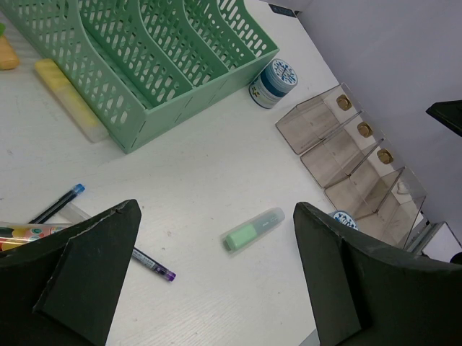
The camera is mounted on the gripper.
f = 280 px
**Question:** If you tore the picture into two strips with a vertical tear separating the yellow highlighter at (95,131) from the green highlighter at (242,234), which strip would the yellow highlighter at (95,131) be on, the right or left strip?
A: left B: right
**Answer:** A

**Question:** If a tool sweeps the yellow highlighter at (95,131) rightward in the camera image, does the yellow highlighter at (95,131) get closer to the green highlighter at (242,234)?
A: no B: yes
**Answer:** B

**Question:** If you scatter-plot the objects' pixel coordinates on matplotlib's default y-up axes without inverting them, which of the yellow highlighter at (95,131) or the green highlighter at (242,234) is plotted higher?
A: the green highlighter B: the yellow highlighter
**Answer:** A

